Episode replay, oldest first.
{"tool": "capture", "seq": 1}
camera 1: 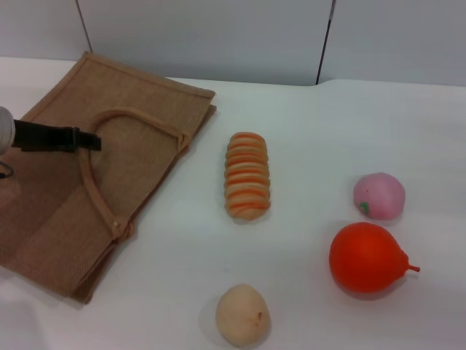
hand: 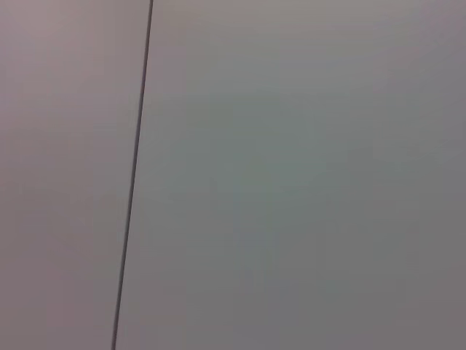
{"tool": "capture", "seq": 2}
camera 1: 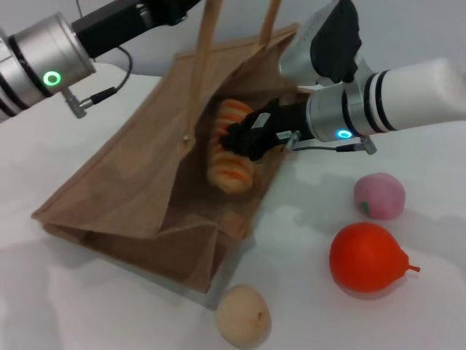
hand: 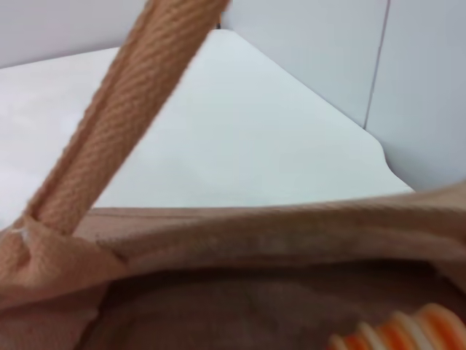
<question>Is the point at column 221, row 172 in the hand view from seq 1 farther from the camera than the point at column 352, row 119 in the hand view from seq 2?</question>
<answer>Nope</answer>
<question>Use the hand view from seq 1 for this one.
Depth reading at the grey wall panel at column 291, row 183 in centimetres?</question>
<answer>37.4</answer>
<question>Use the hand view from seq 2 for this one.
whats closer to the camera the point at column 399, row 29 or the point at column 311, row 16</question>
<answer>point at column 399, row 29</answer>
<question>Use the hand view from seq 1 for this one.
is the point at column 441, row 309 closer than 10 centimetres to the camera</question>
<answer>Nope</answer>
